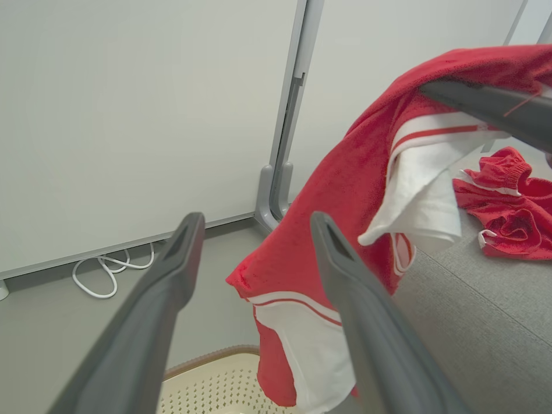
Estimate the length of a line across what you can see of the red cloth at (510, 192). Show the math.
True size ≈ 17.2 cm
Edges: (493, 154), (540, 259)
Apparent size = √((540 - 493)² + (259 - 154)²) = 115 px
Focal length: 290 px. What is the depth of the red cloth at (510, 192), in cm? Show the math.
Depth = focal length × true size / apparent size = 290 × 17.2 / 115 = 43.4 cm
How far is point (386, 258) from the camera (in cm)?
19.8
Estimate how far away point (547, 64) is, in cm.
12.2
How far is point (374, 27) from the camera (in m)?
0.79
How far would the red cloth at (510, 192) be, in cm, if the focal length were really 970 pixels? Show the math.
Depth = focal length × true size / apparent size = 970 × 17.2 / 115 = 145.1 cm
